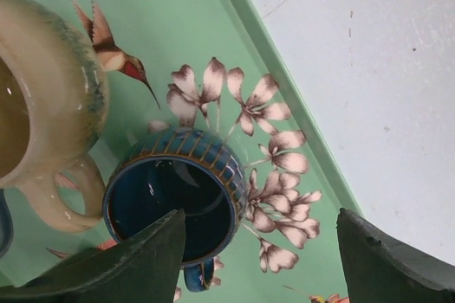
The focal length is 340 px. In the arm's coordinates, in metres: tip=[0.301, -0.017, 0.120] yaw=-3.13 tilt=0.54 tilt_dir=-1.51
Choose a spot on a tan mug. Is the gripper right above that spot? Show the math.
Tan mug: pixel (46, 96)
Where the gripper would land: (267, 153)
Gap right in the image ≈ -0.098 m
Gap up in the image ≈ 0.051 m
Image right, in the arm's axes = (cos(yaw), sin(yaw)) = (cos(-3.13), sin(-3.13)) = (-1.000, -0.012)
Image up, in the arm's axes = (-sin(yaw), cos(yaw)) = (0.012, -1.000)
Move = gap right × image right + gap up × image up = -0.098 × (-1.000, -0.012) + 0.051 × (0.012, -1.000) = (0.099, -0.050) m
Goal = tip + move = (0.301, -0.017) + (0.099, -0.050) = (0.400, -0.067) m
Distance to move = √(0.099² + (-0.050)²) = 0.111 m
Lined up (within 0.02 m)? 0.111 ≥ 0.02, so no
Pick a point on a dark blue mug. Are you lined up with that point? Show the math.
Dark blue mug: pixel (172, 195)
Where the gripper would land: (267, 153)
Gap right in the image ≈ -0.072 m
Gap up in the image ≈ -0.032 m
Image right, in the arm's axes = (cos(yaw), sin(yaw)) = (cos(-3.13), sin(-3.13)) = (-1.000, -0.012)
Image up, in the arm's axes = (-sin(yaw), cos(yaw)) = (0.012, -1.000)
Move = gap right × image right + gap up × image up = -0.072 × (-1.000, -0.012) + (-0.032) × (0.012, -1.000) = (0.072, 0.033) m
Goal = tip + move = (0.301, -0.017) + (0.072, 0.033) = (0.373, 0.016) m
Distance to move = √(0.072² + 0.033²) = 0.079 m
Lined up (within 0.02 m)? 0.079 ≥ 0.02, so no
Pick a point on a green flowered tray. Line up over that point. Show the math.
Green flowered tray: pixel (194, 18)
Where the gripper would land: (267, 153)
Gap right in the image ≈ -0.046 m
Gap up in the image ≈ 0.091 m
Image right, in the arm's axes = (cos(yaw), sin(yaw)) = (cos(-3.13), sin(-3.13)) = (-1.000, -0.012)
Image up, in the arm's axes = (-sin(yaw), cos(yaw)) = (0.012, -1.000)
Move = gap right × image right + gap up × image up = -0.046 × (-1.000, -0.012) + 0.091 × (0.012, -1.000) = (0.047, -0.090) m
Goal = tip + move = (0.301, -0.017) + (0.047, -0.090) = (0.348, -0.107) m
Distance to move = √(0.047² + (-0.090)²) = 0.102 m
Lined up already (within 0.02 m)? 0.102 ≥ 0.02, so no
